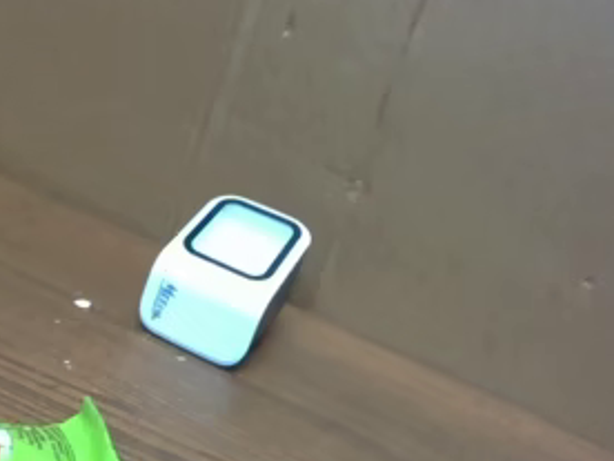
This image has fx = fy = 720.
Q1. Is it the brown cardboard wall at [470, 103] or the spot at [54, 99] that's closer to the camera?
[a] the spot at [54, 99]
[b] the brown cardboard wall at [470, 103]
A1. [b] the brown cardboard wall at [470, 103]

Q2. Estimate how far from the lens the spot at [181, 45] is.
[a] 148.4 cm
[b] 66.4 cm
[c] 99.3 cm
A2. [b] 66.4 cm

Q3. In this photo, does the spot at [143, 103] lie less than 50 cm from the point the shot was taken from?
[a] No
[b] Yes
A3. [a] No

